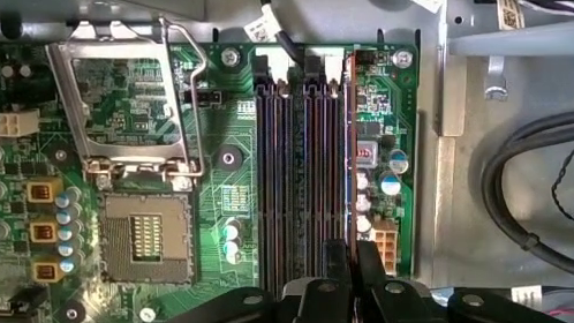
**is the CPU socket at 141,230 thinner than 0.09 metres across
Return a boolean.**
true

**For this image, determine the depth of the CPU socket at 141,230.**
around 0.203 metres

